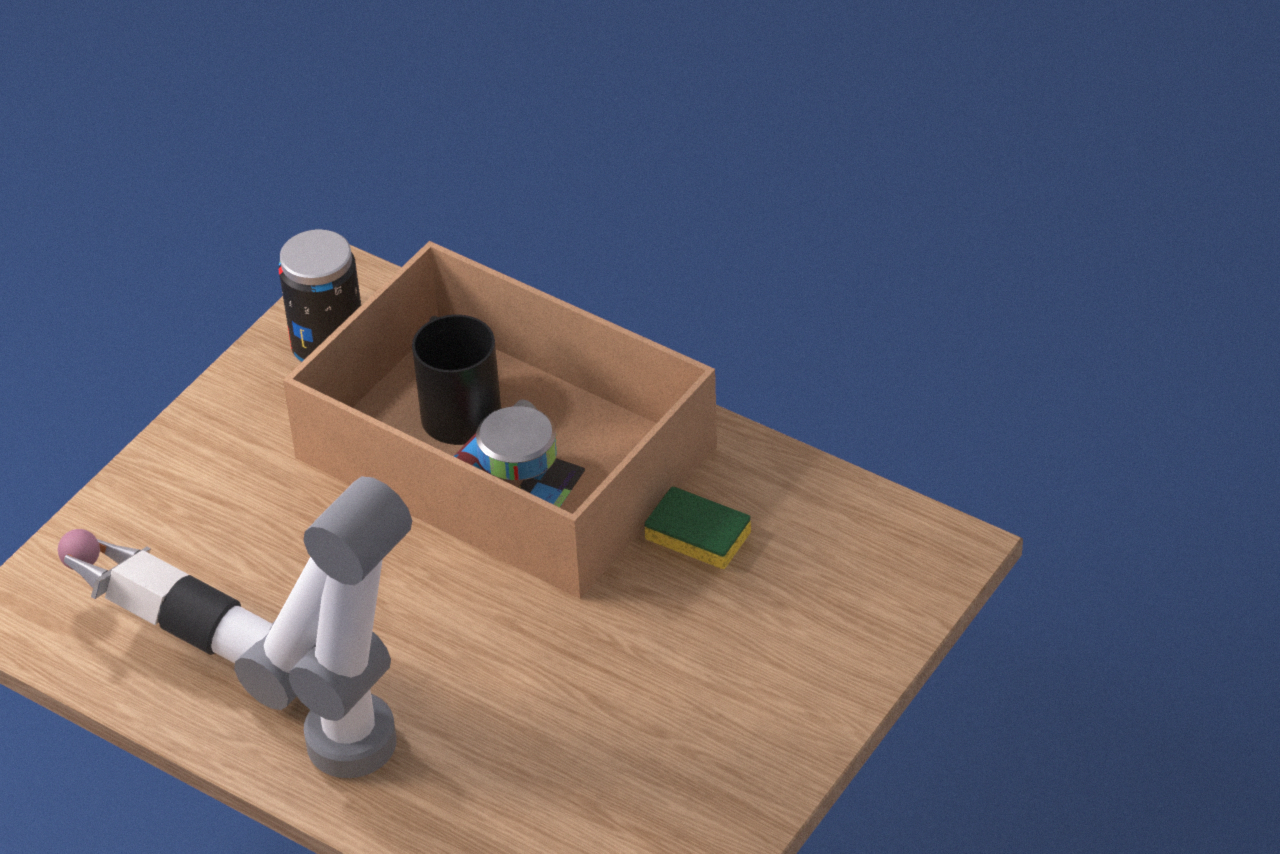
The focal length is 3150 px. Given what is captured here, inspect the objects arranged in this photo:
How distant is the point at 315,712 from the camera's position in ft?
10.092

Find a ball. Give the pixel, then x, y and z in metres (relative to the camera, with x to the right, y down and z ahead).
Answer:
(79, 546), at (-0.573, 0.122, 3.216)

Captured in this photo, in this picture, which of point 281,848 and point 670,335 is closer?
point 281,848

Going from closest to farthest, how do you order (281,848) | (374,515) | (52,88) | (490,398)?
(374,515) < (490,398) < (281,848) < (52,88)

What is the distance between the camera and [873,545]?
3320 mm

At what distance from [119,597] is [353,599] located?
37.4 cm

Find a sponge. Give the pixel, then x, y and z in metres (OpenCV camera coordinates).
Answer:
(697, 527), at (0.060, 0.106, 3.311)

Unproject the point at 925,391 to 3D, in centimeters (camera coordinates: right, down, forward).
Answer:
(41.4, -5.1, 456.3)

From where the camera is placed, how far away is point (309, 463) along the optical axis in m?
3.429

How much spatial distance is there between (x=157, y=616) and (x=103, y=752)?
1015 millimetres

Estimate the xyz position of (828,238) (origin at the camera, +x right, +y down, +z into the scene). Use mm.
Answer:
(287, -287, 4800)

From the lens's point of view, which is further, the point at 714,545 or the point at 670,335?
the point at 670,335

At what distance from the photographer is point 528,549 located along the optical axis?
328.0cm

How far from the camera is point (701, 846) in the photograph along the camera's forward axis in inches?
120.21

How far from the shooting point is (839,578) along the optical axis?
10.792 ft

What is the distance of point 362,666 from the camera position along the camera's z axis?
9.964ft

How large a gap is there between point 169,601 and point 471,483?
0.334 meters

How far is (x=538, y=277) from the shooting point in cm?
476.1

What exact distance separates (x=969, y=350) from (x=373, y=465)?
1.487 meters
